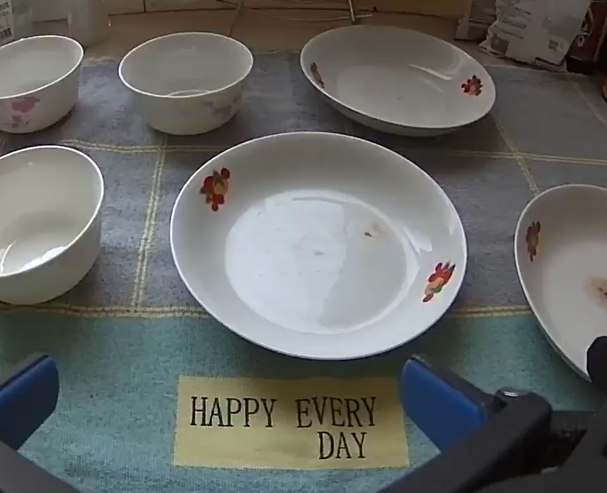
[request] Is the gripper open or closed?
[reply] The gripper is open, with its two blue-padded jaws wide apart.
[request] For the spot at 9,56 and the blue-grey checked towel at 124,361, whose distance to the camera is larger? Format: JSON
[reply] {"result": "spot at 9,56"}
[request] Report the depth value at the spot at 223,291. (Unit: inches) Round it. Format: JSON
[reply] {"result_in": 12}
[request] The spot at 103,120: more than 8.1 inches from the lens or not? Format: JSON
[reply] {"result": true}
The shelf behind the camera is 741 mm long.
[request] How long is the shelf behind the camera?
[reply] The shelf is 741 mm long.
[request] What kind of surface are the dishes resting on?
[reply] They are resting on a grey and green cloth with yellow lines.
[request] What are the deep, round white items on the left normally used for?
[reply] Holding food such as soup or rice.
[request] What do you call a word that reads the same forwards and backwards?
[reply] It is called a palindrome.
